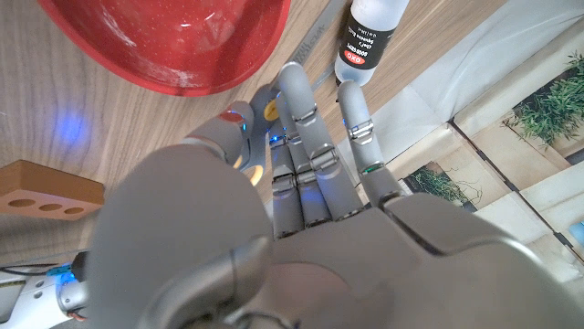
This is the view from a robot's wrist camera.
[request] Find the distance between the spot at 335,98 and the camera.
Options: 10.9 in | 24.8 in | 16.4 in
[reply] 16.4 in
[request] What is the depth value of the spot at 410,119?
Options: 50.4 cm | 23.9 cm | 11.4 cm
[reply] 50.4 cm
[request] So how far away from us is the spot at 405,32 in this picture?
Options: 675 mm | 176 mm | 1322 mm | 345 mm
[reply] 345 mm
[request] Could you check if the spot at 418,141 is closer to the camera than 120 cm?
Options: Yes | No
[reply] Yes
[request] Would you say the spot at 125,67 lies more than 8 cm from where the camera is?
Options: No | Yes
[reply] Yes
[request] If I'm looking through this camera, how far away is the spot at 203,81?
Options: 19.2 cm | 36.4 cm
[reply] 19.2 cm
